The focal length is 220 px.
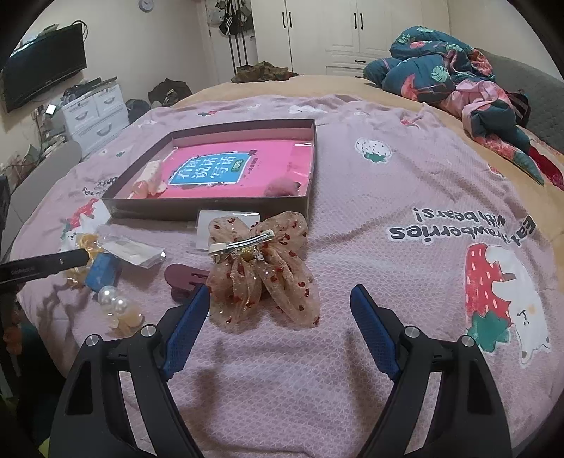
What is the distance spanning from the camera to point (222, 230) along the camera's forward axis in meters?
0.168

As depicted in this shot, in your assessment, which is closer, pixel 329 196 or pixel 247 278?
pixel 247 278

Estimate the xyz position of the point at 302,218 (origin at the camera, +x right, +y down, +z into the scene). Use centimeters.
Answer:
(1.9, -1.0, 18.1)

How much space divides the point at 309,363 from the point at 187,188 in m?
0.271

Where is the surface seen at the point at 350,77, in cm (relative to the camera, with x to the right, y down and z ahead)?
(51.4, -112.7, 123.3)

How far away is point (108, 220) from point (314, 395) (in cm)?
35.1

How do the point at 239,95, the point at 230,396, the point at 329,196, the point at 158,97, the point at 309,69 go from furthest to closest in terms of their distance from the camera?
the point at 309,69 → the point at 158,97 → the point at 239,95 → the point at 329,196 → the point at 230,396

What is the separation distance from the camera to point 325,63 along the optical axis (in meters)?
1.893

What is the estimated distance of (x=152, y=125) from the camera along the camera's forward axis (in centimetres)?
57.6

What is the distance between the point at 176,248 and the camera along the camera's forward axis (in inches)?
8.14

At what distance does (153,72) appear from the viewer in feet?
5.304

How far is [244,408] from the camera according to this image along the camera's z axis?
0.098 meters

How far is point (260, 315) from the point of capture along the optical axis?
0.483ft

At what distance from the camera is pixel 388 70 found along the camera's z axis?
0.842m

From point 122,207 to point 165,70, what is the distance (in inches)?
106.14

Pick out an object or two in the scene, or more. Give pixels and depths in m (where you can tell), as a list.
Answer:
- dark box (212, 206): 0.210 m
- pink blanket (353, 197): 0.233 m
- beige spotted mesh bow (261, 271)

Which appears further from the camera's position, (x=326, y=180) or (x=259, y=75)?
(x=259, y=75)

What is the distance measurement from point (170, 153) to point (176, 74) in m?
2.646
